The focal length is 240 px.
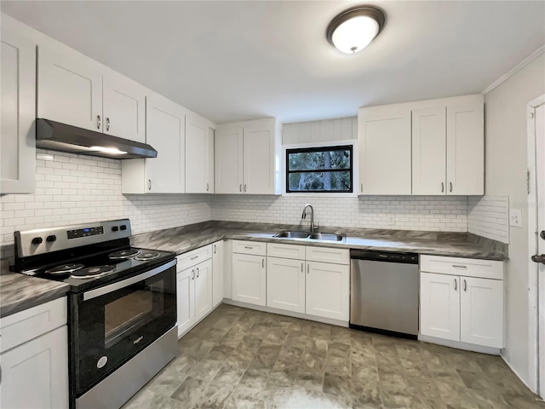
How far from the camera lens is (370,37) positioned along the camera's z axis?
1.40 meters

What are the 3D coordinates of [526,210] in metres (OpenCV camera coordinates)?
(1.91, 0.05, 1.77)

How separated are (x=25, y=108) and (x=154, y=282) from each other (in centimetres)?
138

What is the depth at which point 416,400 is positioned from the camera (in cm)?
164

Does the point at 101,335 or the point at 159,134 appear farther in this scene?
the point at 159,134

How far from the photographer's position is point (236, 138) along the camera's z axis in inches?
132

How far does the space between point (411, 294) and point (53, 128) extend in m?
3.14

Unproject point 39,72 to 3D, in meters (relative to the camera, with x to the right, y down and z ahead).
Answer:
(-1.46, -0.82, 1.47)

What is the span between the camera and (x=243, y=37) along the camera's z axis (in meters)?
1.52

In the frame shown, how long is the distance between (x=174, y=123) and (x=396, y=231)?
293 centimetres

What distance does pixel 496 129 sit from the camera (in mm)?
2162

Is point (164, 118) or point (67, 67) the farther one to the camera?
point (164, 118)

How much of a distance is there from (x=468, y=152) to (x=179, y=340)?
348cm

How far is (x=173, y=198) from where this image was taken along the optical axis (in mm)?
3088

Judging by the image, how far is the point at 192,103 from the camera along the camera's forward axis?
8.74ft

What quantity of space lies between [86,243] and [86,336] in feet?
2.73

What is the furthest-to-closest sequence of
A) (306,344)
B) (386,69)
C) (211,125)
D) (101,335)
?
(211,125) → (306,344) → (386,69) → (101,335)

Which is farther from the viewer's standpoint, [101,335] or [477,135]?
[477,135]

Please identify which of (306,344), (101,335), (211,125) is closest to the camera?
(101,335)

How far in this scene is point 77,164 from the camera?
78.0 inches

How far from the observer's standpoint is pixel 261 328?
2.55m

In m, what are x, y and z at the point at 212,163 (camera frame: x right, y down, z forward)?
(-0.87, -0.60, 3.42)

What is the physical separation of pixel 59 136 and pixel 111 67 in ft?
2.65
